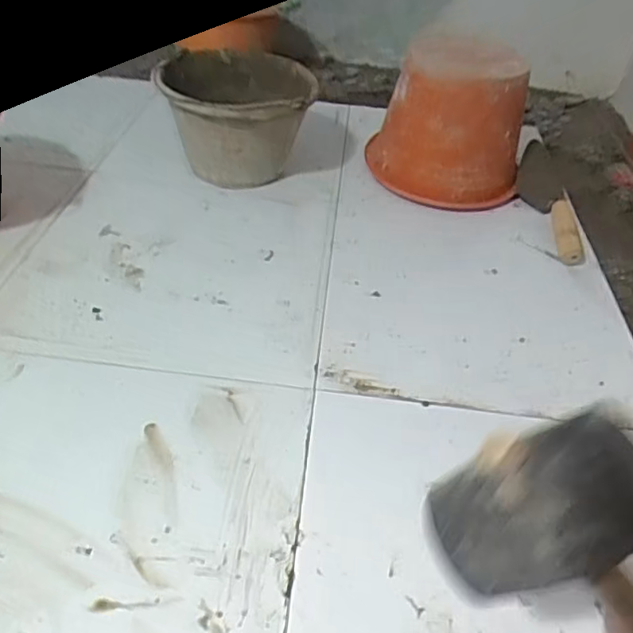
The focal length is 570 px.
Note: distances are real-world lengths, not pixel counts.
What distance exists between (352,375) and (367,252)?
250 mm

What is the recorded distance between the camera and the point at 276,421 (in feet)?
1.95

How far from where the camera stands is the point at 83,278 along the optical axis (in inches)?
29.35

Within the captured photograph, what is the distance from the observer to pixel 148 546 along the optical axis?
0.49 m

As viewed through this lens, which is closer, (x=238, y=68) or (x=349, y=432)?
(x=349, y=432)

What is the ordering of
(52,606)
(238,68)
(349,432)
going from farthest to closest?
(238,68), (349,432), (52,606)

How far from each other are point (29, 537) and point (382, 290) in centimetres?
50.1

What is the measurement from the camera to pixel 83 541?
48.8 cm

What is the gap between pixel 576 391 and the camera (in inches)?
26.21

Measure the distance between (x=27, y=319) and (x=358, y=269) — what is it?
43.1cm

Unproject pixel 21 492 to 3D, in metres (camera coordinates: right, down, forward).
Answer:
(-0.266, 0.159, 0.515)

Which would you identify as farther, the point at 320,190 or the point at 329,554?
the point at 320,190

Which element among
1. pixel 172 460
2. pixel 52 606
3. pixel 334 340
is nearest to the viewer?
pixel 52 606

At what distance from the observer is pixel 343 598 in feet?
1.55

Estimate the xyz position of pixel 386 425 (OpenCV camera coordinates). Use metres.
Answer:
(0.076, 0.119, 0.618)

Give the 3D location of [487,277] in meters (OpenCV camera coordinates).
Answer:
(0.250, -0.057, 0.833)

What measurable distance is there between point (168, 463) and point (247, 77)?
68.7 cm

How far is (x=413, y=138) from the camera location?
92.7 centimetres

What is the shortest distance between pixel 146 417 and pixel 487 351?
408 millimetres

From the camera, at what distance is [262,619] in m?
0.45

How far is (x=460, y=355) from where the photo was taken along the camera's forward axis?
696 millimetres

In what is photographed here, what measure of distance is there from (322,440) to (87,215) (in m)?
0.51

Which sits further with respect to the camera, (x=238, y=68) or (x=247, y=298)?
(x=238, y=68)
